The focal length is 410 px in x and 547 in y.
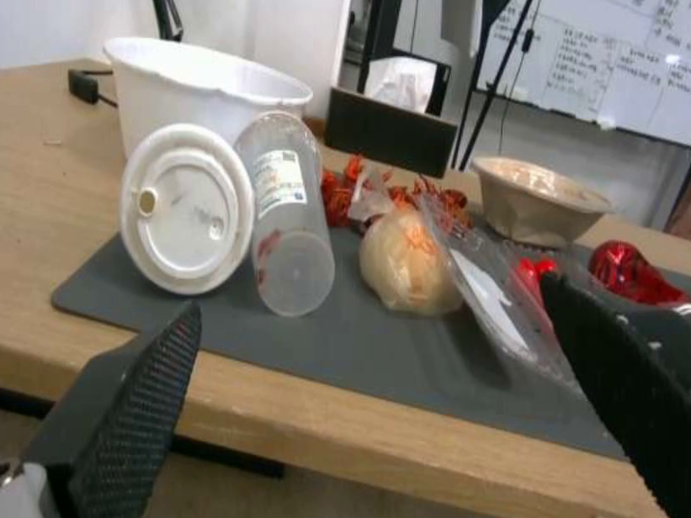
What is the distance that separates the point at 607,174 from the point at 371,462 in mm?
3230

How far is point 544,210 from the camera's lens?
511 millimetres

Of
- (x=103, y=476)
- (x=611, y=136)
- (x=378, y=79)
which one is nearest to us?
(x=103, y=476)

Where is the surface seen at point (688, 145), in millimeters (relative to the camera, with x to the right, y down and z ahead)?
(2112, -526, 2566)

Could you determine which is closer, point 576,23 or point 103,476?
point 103,476

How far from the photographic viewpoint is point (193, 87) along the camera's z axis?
0.35 meters

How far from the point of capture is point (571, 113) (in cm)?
247.5

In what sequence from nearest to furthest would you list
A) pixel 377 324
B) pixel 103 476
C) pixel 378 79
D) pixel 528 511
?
pixel 103 476 → pixel 528 511 → pixel 377 324 → pixel 378 79

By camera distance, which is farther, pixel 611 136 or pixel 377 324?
pixel 611 136

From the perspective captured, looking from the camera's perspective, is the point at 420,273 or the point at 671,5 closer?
the point at 420,273

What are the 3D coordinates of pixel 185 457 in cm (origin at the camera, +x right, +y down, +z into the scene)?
(-41.6, 39.1, 104.6)

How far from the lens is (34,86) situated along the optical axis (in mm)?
560

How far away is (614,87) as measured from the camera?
7.990ft

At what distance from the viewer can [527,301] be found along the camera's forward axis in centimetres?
35.4

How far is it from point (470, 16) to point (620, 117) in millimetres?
1837

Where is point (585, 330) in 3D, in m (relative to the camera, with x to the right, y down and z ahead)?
(0.058, 0.013, 0.100)

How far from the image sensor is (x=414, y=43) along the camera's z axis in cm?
239.0

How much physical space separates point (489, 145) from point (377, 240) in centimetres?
267.6

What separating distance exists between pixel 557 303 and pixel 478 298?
20.7 centimetres

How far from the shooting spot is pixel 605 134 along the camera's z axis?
109.34 inches

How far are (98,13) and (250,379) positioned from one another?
29.34 inches

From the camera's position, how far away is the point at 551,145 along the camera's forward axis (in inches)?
110.17

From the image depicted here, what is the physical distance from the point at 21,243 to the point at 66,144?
193 millimetres
